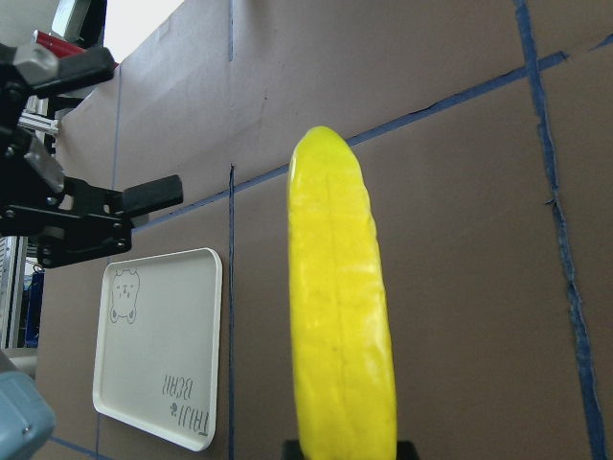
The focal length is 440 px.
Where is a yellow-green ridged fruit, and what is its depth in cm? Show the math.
Location: (341, 344)
Edge pixels: (290, 296), (384, 291)
Apparent span = √((384 - 290)² + (296 - 291)²) = 94 px
Actual span ≈ 2.5 cm
Distance from the camera = focal length · actual span / apparent span = 440 · 2.5 / 94 = 11.7 cm
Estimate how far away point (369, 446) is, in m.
0.104
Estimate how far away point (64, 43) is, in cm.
112.9
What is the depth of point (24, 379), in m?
0.337
